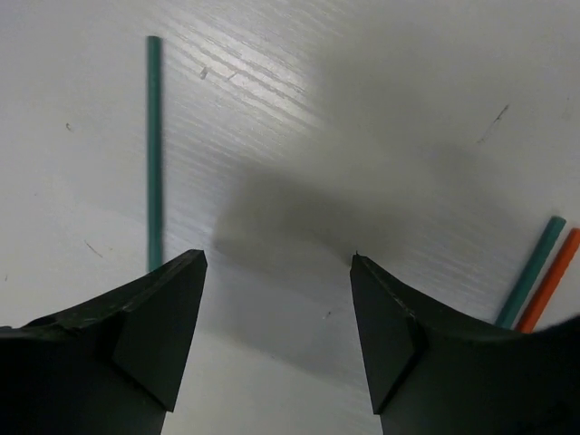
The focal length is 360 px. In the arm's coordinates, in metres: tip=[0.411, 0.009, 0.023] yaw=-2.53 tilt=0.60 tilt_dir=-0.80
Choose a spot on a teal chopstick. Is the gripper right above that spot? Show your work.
Teal chopstick: pixel (546, 242)
Going straight down, the gripper lands at: (278, 253)
Gap right in the picture ≈ 0.106 m
Gap up in the picture ≈ 0.012 m
Picture right, in the arm's axes = (cos(yaw), sin(yaw)) = (cos(-2.53), sin(-2.53)) = (-0.819, -0.574)
Picture up, in the arm's axes = (-sin(yaw), cos(yaw)) = (0.574, -0.819)
Move = gap right * picture right + gap up * picture up = 0.106 * (-0.819, -0.574) + 0.012 * (0.574, -0.819) = (-0.080, -0.071) m
Goal = tip + move = (0.411, 0.009) + (-0.080, -0.071) = (0.331, -0.062) m
Length of the move = sqrt((-0.080)^2 + (-0.071)^2) = 0.107 m
Lined up (within 0.02 m)? 0.107 >= 0.02, so no
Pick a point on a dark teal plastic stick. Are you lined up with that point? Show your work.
Dark teal plastic stick: pixel (154, 43)
Going straight down, the gripper lands at: (278, 253)
Gap right in the picture ≈ -0.048 m
Gap up in the picture ≈ 0.085 m
Picture right, in the arm's axes = (cos(yaw), sin(yaw)) = (cos(-2.53), sin(-2.53)) = (-0.819, -0.574)
Picture up, in the arm's axes = (-sin(yaw), cos(yaw)) = (0.574, -0.819)
Move = gap right * picture right + gap up * picture up = -0.048 * (-0.819, -0.574) + 0.085 * (0.574, -0.819) = (0.088, -0.042) m
Goal = tip + move = (0.411, 0.009) + (0.088, -0.042) = (0.499, -0.033) m
Length of the move = sqrt(0.088^2 + (-0.042)^2) = 0.098 m
Lined up (within 0.02 m)? 0.098 >= 0.02, so no
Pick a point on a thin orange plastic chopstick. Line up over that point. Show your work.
Thin orange plastic chopstick: pixel (555, 274)
Going straight down, the gripper lands at: (278, 253)
Gap right in the picture ≈ 0.112 m
Gap up in the picture ≈ -0.002 m
Picture right, in the arm's axes = (cos(yaw), sin(yaw)) = (cos(-2.53), sin(-2.53)) = (-0.819, -0.574)
Picture up, in the arm's axes = (-sin(yaw), cos(yaw)) = (0.574, -0.819)
Move = gap right * picture right + gap up * picture up = 0.112 * (-0.819, -0.574) + (-0.002) * (0.574, -0.819) = (-0.093, -0.063) m
Goal = tip + move = (0.411, 0.009) + (-0.093, -0.063) = (0.318, -0.054) m
Length of the move = sqrt((-0.093)^2 + (-0.063)^2) = 0.112 m
Lined up before the move (within 0.02 m)? 0.112 >= 0.02, so no
